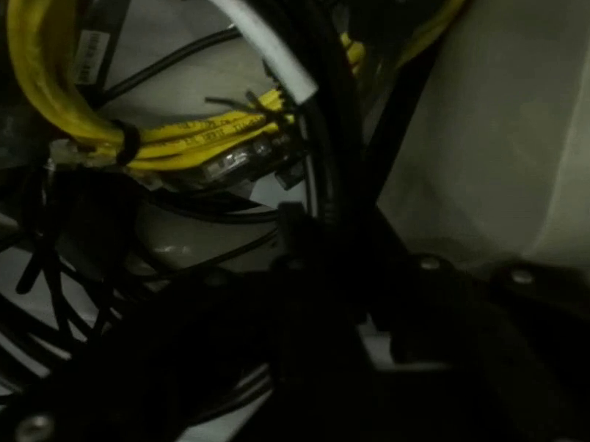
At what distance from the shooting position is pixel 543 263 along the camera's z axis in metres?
0.138

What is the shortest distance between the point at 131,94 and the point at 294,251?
0.412 ft

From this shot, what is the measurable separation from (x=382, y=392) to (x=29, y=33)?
14.1cm

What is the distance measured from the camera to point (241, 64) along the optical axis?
0.726ft

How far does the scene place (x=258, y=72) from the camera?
0.224 meters

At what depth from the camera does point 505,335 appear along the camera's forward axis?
0.319 feet

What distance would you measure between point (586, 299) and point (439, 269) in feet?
0.097

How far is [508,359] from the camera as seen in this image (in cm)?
9.0

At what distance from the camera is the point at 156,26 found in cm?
20.6

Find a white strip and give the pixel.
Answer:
(253, 37)

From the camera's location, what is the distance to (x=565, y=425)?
7.4 cm

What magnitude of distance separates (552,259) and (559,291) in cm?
1.8

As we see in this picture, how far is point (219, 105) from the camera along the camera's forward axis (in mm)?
230

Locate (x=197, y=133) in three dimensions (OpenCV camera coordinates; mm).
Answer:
(-41, -36, 220)

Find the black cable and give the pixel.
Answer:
[338,133]

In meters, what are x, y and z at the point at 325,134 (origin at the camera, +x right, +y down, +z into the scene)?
(0.008, -0.023, 0.143)
